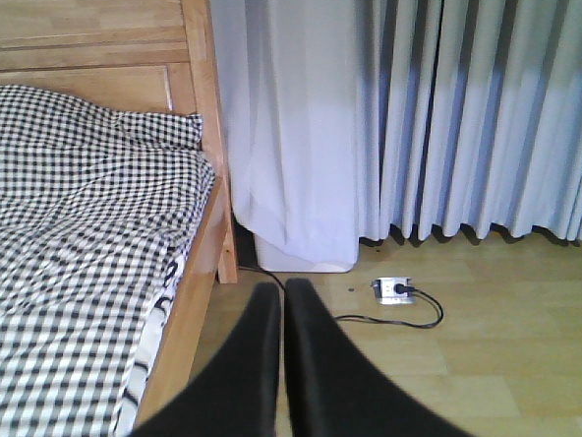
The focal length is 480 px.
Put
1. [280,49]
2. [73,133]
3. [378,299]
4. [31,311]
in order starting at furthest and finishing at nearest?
[378,299] → [280,49] → [73,133] → [31,311]

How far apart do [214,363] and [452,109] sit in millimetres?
1627

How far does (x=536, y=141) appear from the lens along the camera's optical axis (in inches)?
62.39

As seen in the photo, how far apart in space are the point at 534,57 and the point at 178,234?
1.208 metres

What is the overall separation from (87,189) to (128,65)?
0.383 meters

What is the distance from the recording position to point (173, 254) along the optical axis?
887 millimetres

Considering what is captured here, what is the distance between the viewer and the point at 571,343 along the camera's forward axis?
1381mm

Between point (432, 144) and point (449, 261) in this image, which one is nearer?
point (432, 144)

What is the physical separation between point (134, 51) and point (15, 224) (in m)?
0.570

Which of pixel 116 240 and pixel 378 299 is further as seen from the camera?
pixel 378 299

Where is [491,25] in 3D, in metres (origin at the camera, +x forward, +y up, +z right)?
(1.404, 0.557, 0.576)

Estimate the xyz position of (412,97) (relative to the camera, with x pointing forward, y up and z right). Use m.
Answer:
(1.554, 0.385, 0.387)

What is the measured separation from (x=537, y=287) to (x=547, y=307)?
0.093 meters

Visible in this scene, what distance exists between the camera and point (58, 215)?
1.007 metres

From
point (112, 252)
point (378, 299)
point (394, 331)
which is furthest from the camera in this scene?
point (378, 299)

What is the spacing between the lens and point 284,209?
1507 millimetres

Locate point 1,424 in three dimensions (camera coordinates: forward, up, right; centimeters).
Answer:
(56.6, -23.5, -33.1)

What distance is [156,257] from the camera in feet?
2.744

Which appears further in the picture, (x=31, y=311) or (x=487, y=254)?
(x=487, y=254)

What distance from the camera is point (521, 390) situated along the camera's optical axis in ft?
4.122

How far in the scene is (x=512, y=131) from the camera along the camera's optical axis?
1590 mm

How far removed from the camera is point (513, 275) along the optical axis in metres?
1.645

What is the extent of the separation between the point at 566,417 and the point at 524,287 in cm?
48.1
